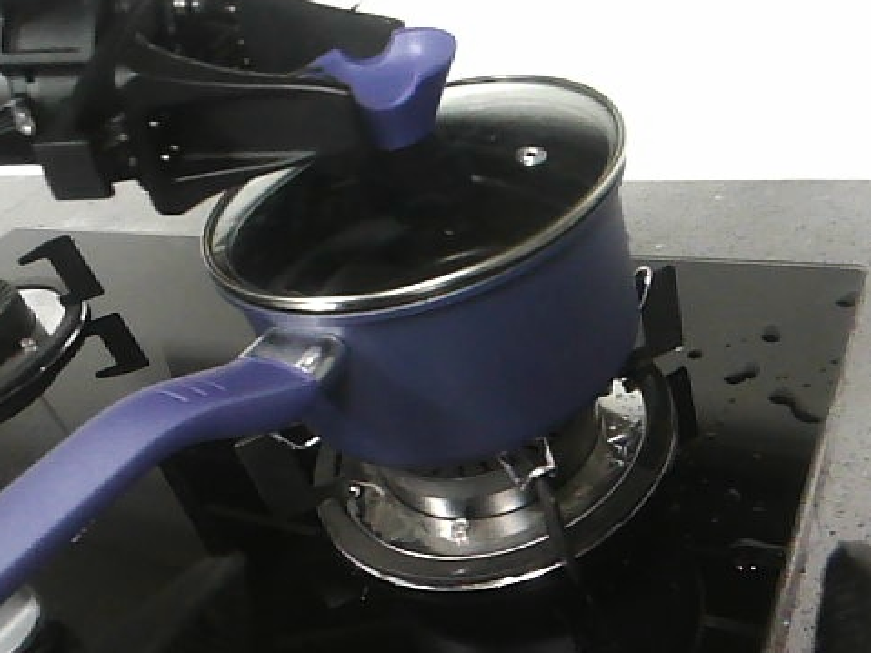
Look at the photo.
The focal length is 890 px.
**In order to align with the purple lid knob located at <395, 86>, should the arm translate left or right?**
left

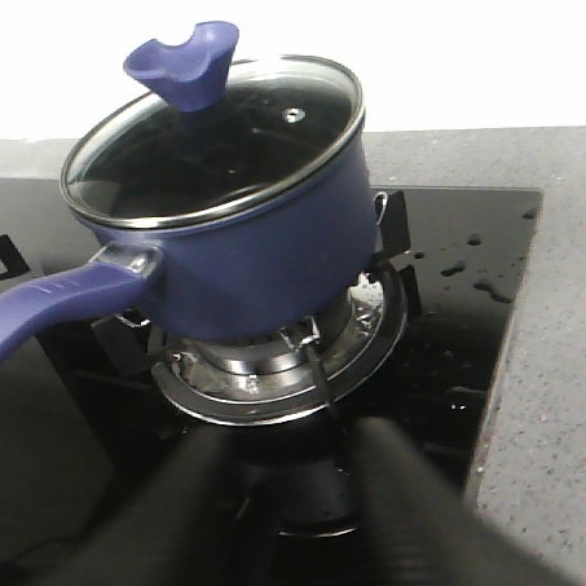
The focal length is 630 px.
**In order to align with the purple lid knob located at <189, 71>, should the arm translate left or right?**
left

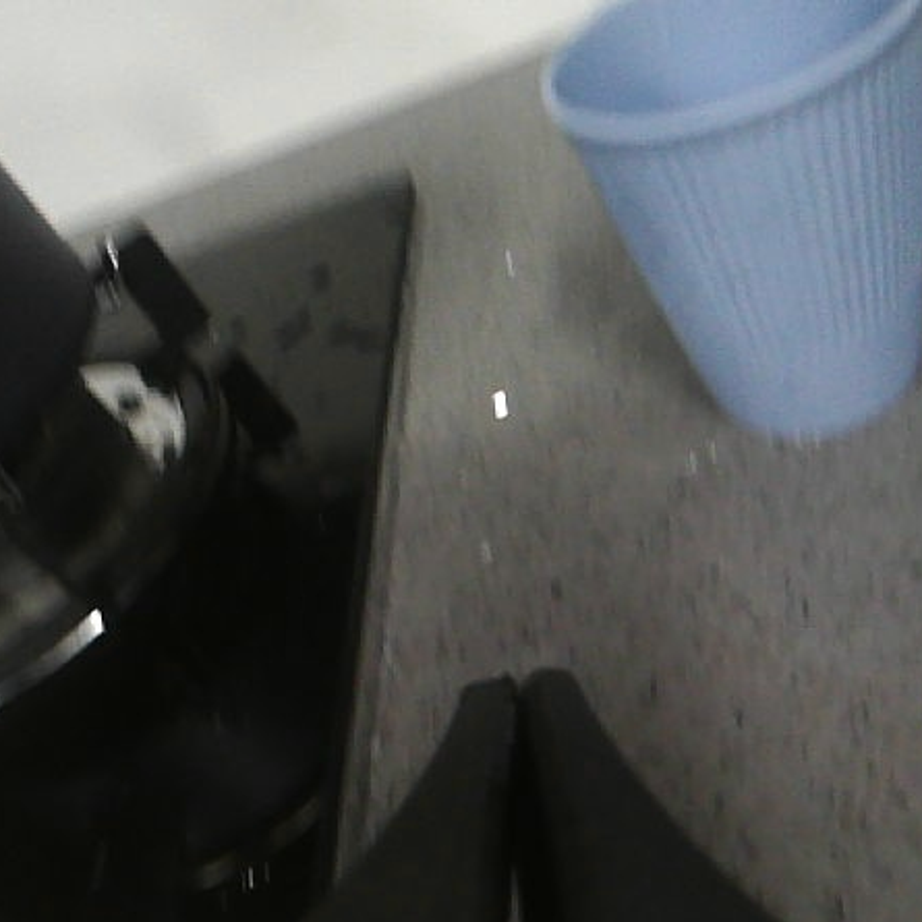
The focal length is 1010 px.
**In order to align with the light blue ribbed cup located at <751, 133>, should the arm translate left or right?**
right

